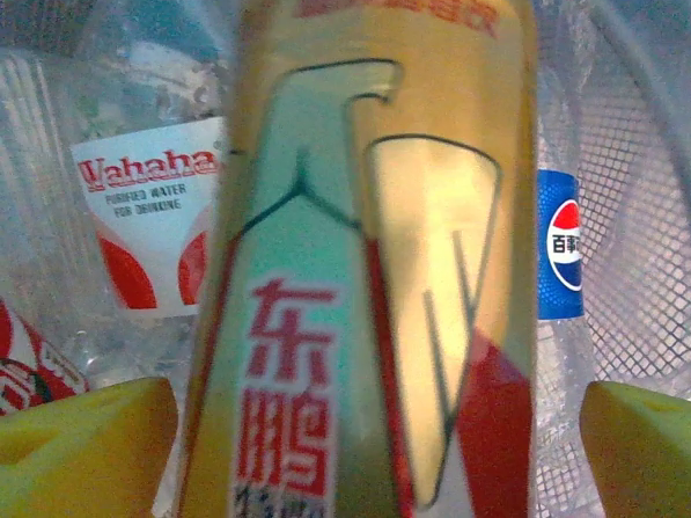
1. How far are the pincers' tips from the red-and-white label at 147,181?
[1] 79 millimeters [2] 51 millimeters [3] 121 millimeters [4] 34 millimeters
[1]
